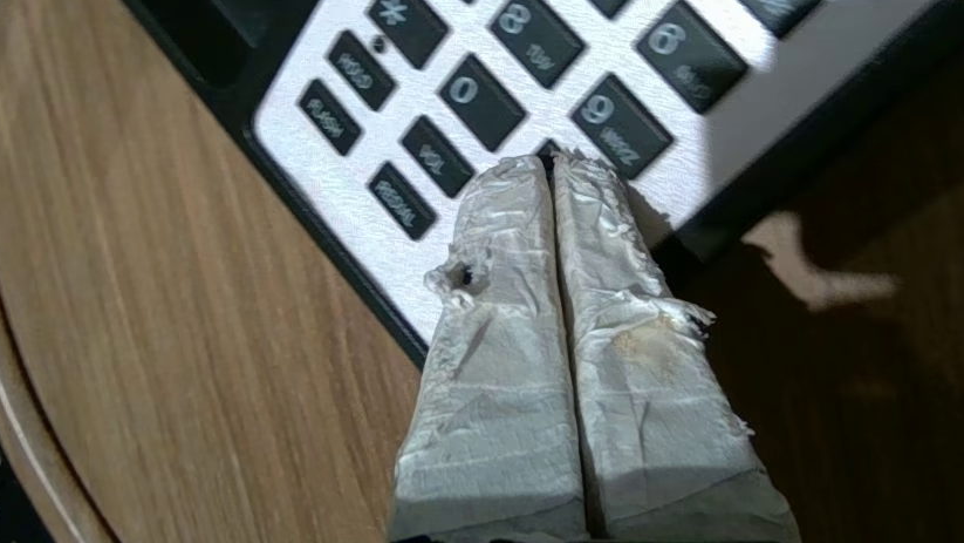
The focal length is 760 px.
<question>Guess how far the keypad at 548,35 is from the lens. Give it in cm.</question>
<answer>11.4 cm.</answer>
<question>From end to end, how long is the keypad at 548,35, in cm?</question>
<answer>1.3 cm.</answer>
